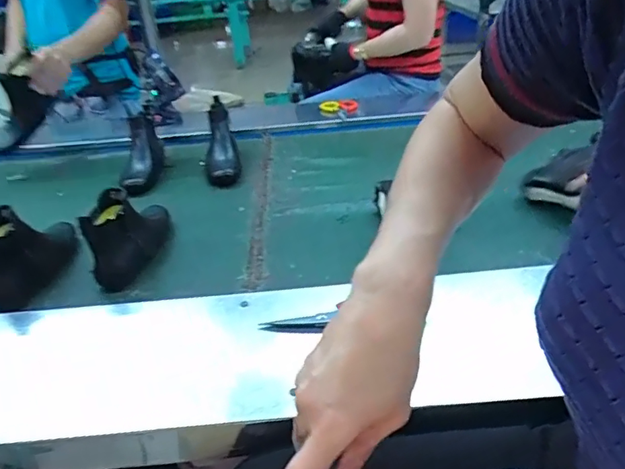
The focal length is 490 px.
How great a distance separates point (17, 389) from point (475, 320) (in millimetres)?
673

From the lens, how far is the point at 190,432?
0.519m

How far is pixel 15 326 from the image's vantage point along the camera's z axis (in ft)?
2.319

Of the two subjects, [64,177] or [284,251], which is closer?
[284,251]

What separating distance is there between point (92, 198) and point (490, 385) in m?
1.138

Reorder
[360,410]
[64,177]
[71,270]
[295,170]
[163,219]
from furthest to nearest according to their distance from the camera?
1. [64,177]
2. [295,170]
3. [163,219]
4. [71,270]
5. [360,410]

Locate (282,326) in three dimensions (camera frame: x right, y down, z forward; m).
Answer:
(-0.040, 0.122, 0.656)

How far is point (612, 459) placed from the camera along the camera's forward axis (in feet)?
0.723

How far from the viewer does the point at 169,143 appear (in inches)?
53.78

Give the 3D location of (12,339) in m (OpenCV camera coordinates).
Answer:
(-0.433, 0.151, 0.706)

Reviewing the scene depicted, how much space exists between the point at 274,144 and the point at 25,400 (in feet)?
2.685

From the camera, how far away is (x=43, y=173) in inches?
51.17

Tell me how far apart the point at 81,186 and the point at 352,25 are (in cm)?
102.6

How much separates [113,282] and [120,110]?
3.196 feet

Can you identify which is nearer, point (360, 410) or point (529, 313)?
point (360, 410)

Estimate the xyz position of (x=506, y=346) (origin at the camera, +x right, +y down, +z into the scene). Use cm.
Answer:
(27.9, 16.1, 70.7)

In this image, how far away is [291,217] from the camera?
3.150 ft

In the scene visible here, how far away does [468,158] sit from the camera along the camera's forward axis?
375mm

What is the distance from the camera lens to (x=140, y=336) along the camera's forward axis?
2.410 ft

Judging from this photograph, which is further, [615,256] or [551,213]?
[551,213]

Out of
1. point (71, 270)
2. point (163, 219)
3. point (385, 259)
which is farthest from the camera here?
point (163, 219)

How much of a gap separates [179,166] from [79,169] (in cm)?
31.7

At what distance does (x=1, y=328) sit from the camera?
708 millimetres
